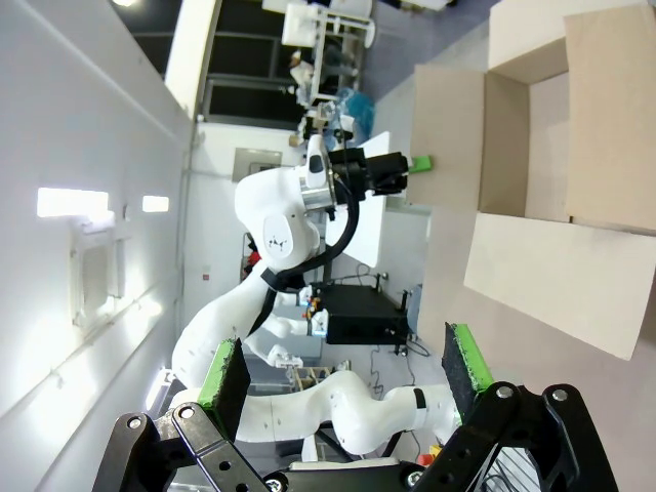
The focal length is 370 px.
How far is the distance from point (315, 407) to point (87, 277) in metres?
2.041

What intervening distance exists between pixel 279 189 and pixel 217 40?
516.9 cm

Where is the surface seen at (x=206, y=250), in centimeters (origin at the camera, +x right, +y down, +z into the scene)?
(-158.7, -3.4, 470.0)

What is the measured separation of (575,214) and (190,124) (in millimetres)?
4977

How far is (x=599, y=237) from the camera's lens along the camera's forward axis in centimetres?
32.8

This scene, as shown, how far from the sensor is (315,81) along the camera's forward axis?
150.97 inches

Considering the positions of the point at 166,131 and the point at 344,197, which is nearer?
the point at 344,197

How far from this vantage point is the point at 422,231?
2.804 meters

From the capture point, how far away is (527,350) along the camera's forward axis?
56.1cm

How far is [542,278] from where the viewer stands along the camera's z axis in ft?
1.368

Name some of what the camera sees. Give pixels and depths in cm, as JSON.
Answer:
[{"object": "box", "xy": [523, 134], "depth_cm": 56.8}]

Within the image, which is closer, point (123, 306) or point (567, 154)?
point (567, 154)

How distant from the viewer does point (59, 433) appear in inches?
59.12

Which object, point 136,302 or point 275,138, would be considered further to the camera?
point 275,138

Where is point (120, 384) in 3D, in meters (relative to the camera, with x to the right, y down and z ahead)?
(-1.632, 1.033, 2.492)

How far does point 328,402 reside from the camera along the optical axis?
0.799 metres

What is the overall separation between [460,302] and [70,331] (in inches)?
83.44

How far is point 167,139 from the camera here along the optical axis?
146.03 inches
